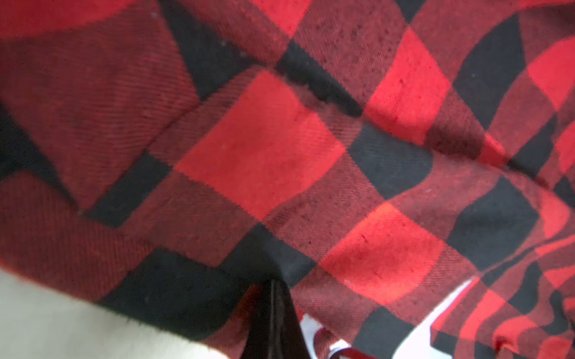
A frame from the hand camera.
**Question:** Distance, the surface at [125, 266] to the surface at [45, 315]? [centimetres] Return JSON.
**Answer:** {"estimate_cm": 2.7}

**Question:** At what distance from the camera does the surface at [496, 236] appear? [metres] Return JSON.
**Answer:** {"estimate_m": 0.117}

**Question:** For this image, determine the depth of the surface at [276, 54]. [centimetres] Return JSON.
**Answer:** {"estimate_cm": 7.1}

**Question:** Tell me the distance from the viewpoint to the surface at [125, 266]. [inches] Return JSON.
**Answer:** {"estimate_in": 2.8}

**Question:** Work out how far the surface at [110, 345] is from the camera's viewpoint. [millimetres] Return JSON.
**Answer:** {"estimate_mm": 77}

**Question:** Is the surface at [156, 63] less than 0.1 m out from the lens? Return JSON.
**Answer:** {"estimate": true}

